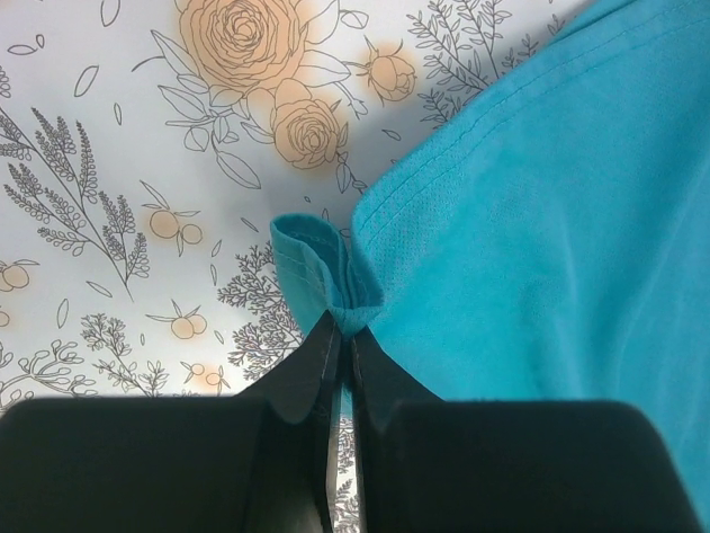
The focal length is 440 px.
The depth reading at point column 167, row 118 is 15.9 cm.
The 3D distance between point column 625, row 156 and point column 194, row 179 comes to 19.0 cm.
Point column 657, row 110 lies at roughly 19.8 cm from the camera.
